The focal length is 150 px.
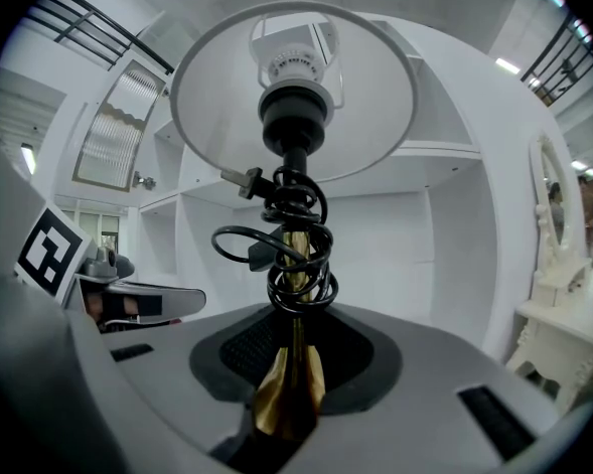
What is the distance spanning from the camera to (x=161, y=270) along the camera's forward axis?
1.553 feet

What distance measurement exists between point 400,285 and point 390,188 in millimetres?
302

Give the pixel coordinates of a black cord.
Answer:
[302, 297]

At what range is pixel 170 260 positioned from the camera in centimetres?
51.7

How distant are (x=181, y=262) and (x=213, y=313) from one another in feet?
0.64

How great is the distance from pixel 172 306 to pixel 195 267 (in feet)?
0.97

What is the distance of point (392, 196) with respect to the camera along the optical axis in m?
0.43

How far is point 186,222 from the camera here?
0.35 meters

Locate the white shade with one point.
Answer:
(383, 117)

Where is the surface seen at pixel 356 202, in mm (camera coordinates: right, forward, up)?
(192, 457, 108)

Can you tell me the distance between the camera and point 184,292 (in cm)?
13.5

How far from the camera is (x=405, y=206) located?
415mm

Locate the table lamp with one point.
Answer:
(293, 128)

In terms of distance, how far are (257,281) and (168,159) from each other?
64.3cm

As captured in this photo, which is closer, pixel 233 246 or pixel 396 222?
pixel 396 222

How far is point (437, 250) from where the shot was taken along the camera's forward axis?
1.197 feet

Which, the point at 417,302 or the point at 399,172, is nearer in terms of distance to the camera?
the point at 399,172

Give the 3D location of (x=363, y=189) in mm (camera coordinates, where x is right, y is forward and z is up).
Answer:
(191, 399, 134)

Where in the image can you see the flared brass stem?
(289,385)

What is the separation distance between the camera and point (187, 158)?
0.34 meters

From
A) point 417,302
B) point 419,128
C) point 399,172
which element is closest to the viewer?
point 399,172
